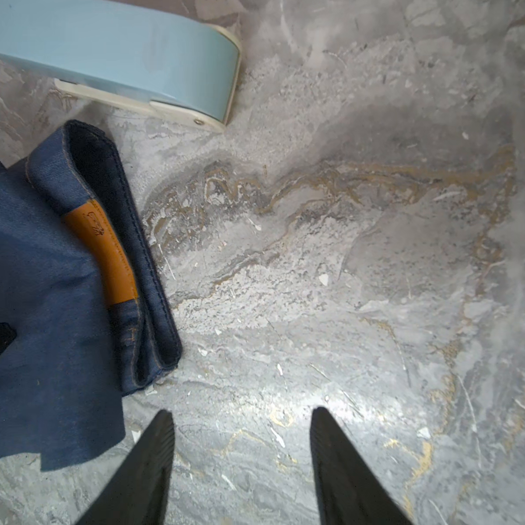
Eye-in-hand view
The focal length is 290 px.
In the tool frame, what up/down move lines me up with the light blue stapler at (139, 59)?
up 10.5cm
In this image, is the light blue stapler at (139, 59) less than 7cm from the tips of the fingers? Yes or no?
no
